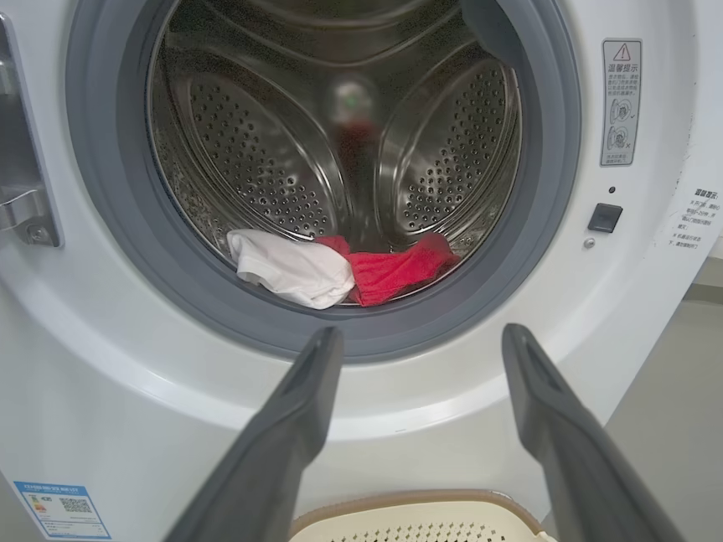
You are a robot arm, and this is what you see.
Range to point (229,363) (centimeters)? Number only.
37.9
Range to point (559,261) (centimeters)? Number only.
33.2
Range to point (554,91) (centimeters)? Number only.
26.7
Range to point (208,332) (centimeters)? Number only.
36.6
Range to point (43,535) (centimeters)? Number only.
48.2
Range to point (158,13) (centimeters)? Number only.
26.4
